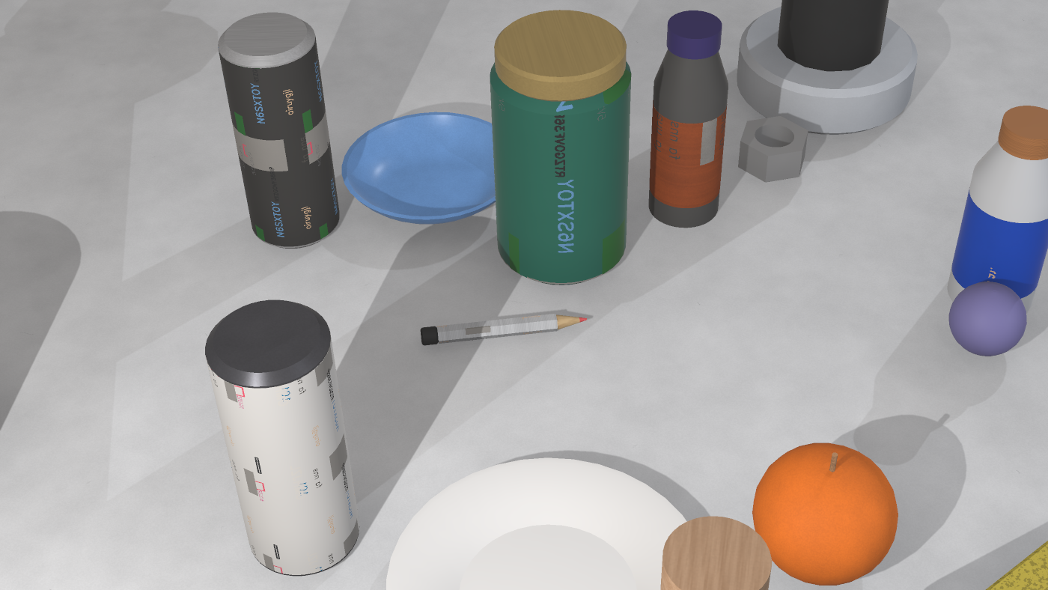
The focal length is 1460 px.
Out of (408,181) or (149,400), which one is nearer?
(149,400)

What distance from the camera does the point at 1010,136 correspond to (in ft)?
2.445

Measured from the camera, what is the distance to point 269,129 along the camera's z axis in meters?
0.808

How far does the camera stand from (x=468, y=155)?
92.5 centimetres

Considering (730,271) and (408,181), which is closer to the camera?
(730,271)

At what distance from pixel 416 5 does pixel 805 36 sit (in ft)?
0.988

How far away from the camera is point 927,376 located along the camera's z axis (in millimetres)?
779

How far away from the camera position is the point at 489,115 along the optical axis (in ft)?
3.176

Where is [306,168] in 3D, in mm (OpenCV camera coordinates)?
(-124, -72, 831)

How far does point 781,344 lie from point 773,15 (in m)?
0.287

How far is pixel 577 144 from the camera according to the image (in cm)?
76.7

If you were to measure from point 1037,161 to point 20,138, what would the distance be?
63.2 cm

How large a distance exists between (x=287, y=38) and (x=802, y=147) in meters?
0.321

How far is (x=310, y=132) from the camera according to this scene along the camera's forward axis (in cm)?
81.9

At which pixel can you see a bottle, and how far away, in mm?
(1007,210), 760 mm

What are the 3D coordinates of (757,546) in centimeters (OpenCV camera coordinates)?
(6.5, 7.0, 40.7)

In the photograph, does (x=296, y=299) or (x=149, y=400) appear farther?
(x=296, y=299)

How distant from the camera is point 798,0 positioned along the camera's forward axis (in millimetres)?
917
